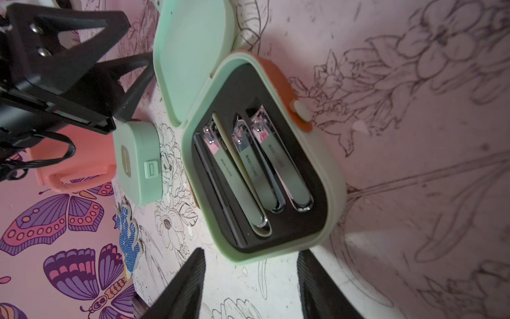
Compute the lateral displacement of the rounded-square mint-green plastic case at (195, 64) from the center of the fingertips.
Options: 4.8 cm to the right | 4.8 cm to the left
4.8 cm to the left
For the gripper to line up with the rounded-square mint-green plastic case at (195, 64), what vertical move in the tool frame is needed?
Options: 8.5 cm up | 8.5 cm down
8.5 cm up
How much further along its pointing direction must the tool tip go to reach the level of the rounded-square mint-green plastic case at (195, 64)?
Options: 15.6 cm | 6.9 cm | 4.6 cm | 10.4 cm
10.4 cm
